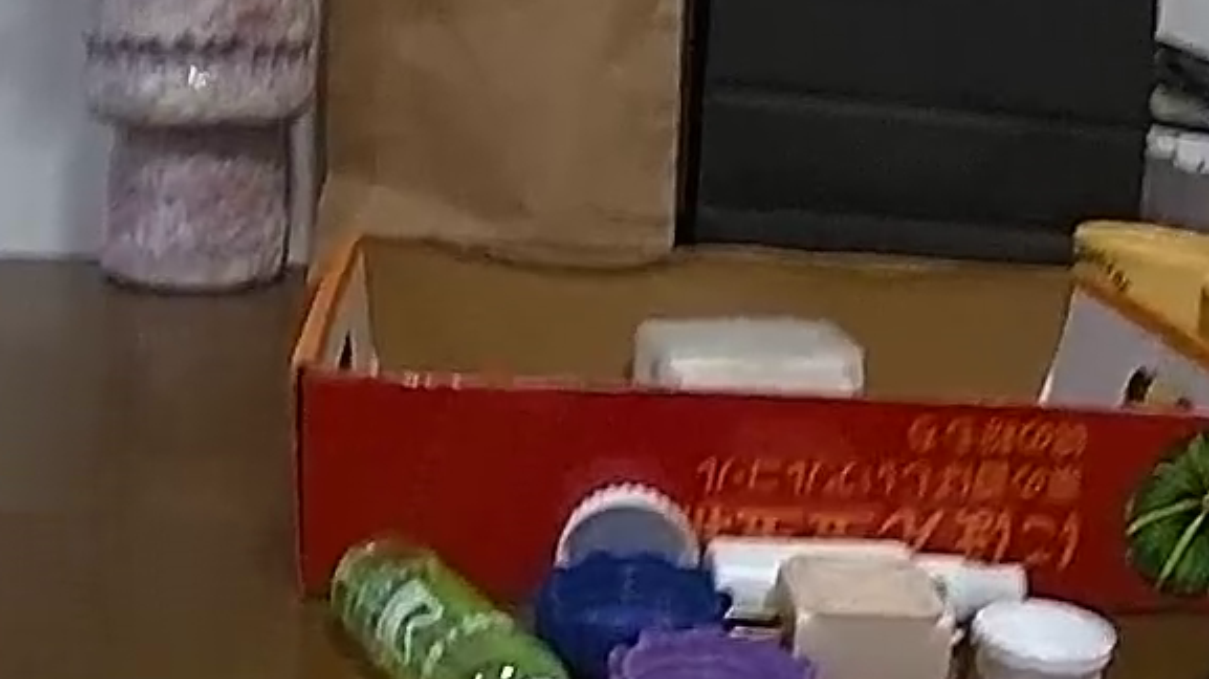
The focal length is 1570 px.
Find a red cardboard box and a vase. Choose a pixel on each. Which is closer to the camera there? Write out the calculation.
Red cardboard box: pixel (1029, 420), depth ≈ 46.3 cm
Vase: pixel (204, 3), depth ≈ 79.4 cm
Depths: 46.3 < 79.4
Closer to the camera: red cardboard box
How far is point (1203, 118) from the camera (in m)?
0.842
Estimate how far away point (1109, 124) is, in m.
0.828
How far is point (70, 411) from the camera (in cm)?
62.5
